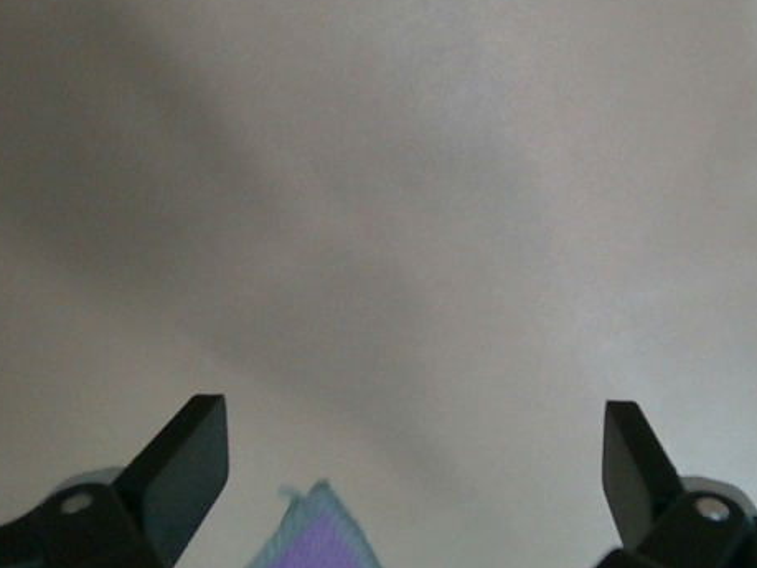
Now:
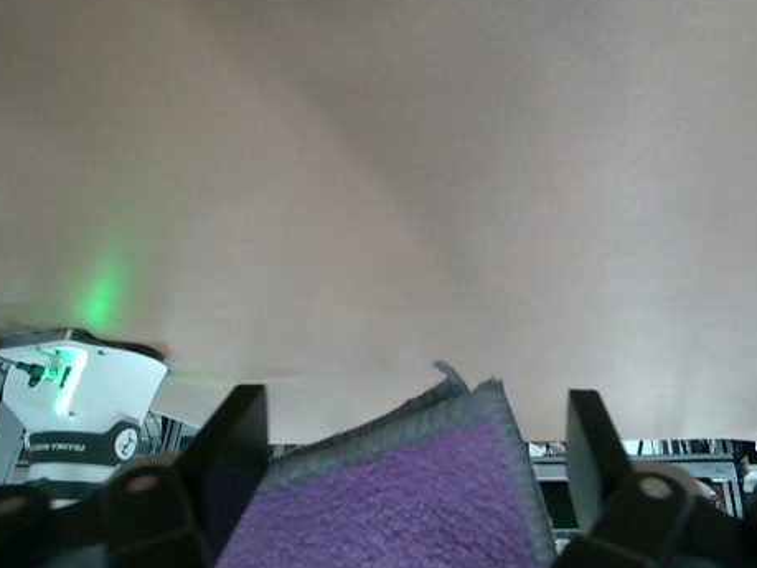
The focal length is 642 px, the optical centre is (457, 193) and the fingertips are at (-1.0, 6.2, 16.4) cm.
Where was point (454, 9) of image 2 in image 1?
[327, 213]
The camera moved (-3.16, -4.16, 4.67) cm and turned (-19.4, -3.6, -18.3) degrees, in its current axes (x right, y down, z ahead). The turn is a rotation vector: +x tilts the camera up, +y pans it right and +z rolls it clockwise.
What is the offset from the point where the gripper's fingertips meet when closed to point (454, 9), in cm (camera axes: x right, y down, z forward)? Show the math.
In image 1: (327, 213)
Lens distortion: small
With the camera's turn undone = (327, 213) rotated by (19.4, 3.6, 18.3) degrees = (398, -45)
Disparity in x = 398 - 454 = -56 px
Pixels from centre = 398 - 457 = -59 px
Depth = (focal length × move right - pixels from centre × move ahead) / disparity = (642 × (-3.16) - (-59) × 4.67) / (-56) = (-2028.72 - (-275.53)) / (-56) = -1753.19 / (-56) = 31.3 cm
Right of the camera = (x - centre x) × depth / focal length = (454 - 457) × 31.3 / 642 = -0.1 cm
Down from the camera = (y - centre y) × depth / focal length = (9 - 193) × 31.3 / 642 = -9.0 cm
Offset = (right, down, depth) - fingertips = (-0.1, -9.0, 31.3) - (-1.0, 6.2, 16.4) = (0.9, -15.2, 14.9) cm
If I closed now, would that point be between the fingertips? no
